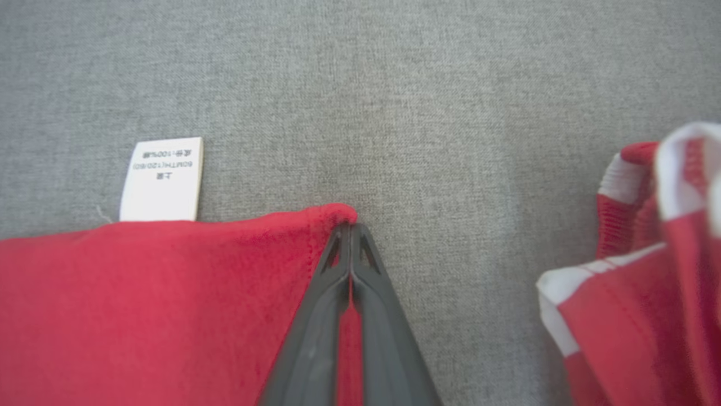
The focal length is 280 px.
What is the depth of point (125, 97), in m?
0.10
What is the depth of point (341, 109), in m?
0.11
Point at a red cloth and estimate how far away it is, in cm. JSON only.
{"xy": [148, 306], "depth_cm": 9.7}
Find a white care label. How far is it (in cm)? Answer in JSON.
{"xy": [161, 190], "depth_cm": 9.8}
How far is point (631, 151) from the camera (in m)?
0.09
